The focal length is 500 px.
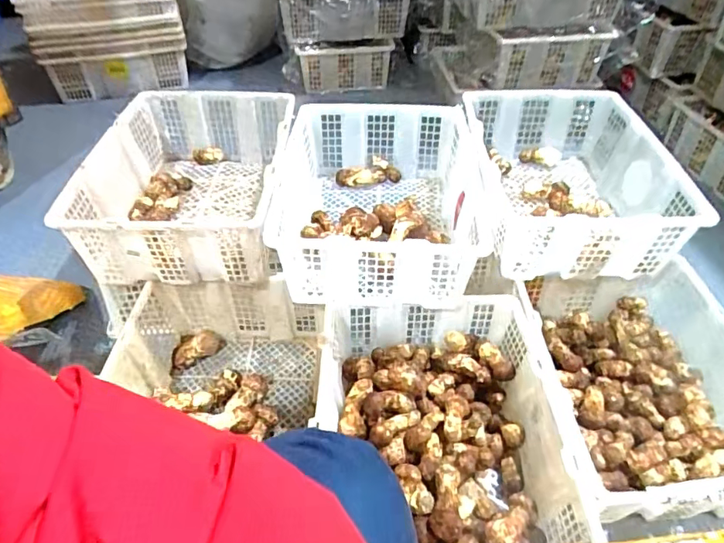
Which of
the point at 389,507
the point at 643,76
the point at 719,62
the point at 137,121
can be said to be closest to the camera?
the point at 389,507

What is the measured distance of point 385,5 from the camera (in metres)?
1.707

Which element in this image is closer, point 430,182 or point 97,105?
point 430,182

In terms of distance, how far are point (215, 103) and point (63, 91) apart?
97.9 cm

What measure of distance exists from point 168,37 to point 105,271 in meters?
1.195

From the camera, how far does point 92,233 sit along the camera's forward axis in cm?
82.2

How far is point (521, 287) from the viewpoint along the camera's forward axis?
954 millimetres

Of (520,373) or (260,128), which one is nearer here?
(520,373)

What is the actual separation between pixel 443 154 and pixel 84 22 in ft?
4.514

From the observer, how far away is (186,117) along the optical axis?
3.763 feet

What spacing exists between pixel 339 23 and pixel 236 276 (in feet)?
3.986

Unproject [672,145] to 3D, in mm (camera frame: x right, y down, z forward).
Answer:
(937, -379, 1517)

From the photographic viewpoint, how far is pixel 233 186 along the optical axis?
1.115m

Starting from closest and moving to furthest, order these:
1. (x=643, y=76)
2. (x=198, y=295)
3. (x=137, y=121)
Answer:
(x=198, y=295) < (x=137, y=121) < (x=643, y=76)

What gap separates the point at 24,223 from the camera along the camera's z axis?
133.1cm

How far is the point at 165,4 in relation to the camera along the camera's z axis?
5.422ft

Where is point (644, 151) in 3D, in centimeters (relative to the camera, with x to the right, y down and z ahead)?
(57.0, -24.2, 101.4)

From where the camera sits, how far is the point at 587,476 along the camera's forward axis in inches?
27.10

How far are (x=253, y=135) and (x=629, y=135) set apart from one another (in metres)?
0.817

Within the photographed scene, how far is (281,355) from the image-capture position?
101.4 centimetres

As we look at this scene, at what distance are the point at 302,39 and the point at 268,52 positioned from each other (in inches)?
7.23

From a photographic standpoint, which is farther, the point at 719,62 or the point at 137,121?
the point at 719,62

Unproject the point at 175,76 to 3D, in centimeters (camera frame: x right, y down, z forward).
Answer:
(-68.5, -71.6, 185.2)
